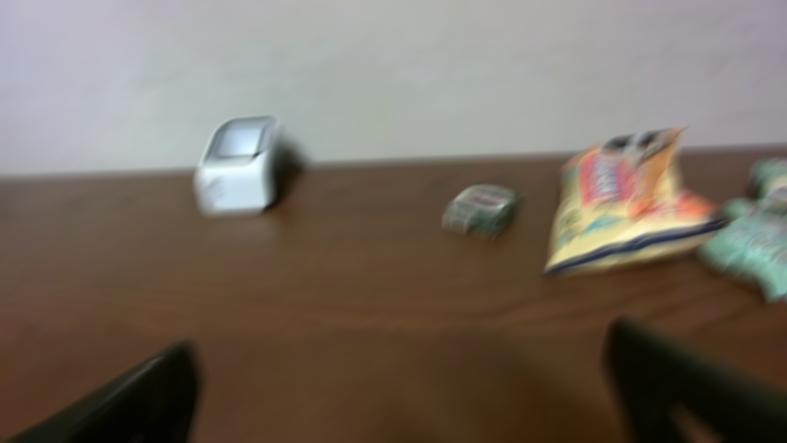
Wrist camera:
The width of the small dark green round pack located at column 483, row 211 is 7.1 cm.
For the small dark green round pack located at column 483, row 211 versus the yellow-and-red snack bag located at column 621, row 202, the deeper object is the small dark green round pack.
